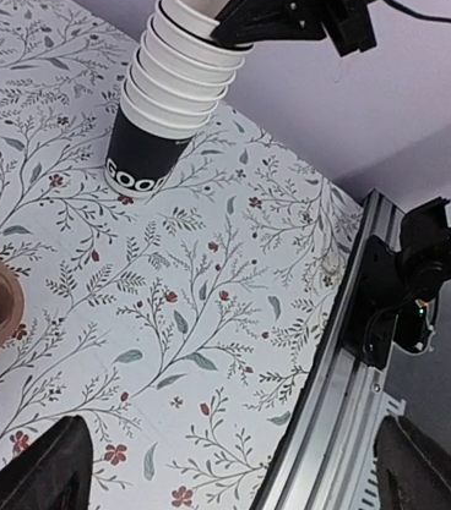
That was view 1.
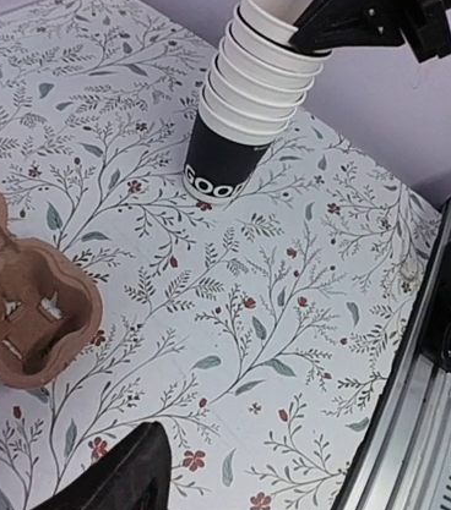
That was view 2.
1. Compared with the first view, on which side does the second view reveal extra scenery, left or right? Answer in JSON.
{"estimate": "left"}
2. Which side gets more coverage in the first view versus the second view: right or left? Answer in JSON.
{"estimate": "right"}
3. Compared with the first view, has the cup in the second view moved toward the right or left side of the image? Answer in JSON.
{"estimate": "right"}
